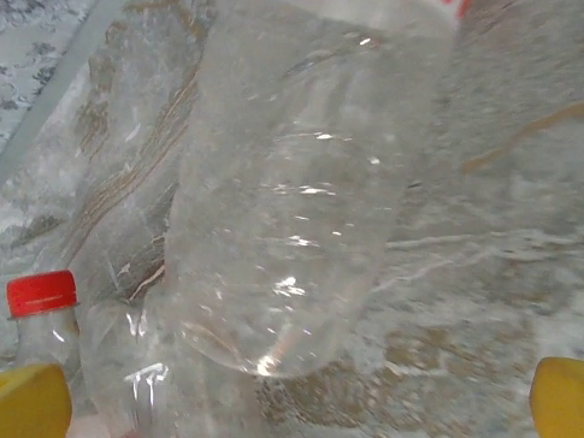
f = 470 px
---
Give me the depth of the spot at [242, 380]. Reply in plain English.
Maybe 20.8 centimetres.
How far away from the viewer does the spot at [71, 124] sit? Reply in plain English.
The spot at [71, 124] sits about 26.7 centimetres away.
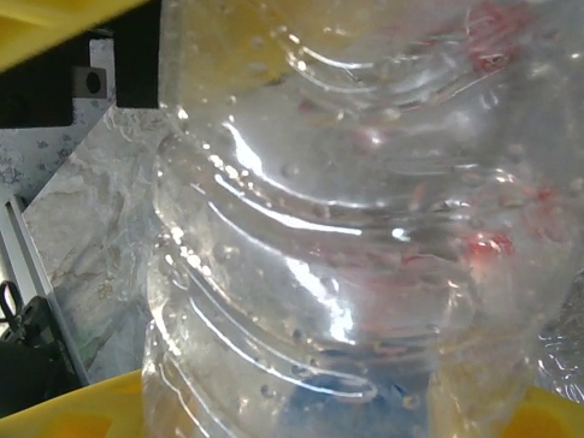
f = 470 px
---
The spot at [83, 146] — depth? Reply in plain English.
Roughly 60.3 centimetres.
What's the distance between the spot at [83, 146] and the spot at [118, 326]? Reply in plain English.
approx 28.2 centimetres
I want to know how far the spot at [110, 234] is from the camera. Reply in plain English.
Close to 49.3 centimetres.
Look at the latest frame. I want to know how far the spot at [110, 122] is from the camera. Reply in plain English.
I'd estimate 59.3 centimetres.
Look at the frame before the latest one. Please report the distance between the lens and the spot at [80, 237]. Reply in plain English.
Its depth is about 26.9 centimetres.
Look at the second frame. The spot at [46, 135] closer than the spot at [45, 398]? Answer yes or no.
no
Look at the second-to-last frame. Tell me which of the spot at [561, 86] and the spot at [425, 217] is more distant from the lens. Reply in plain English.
It would be the spot at [425, 217].
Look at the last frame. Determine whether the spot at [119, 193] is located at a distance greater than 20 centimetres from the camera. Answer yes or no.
yes
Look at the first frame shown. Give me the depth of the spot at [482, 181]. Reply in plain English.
Roughly 14.6 centimetres.
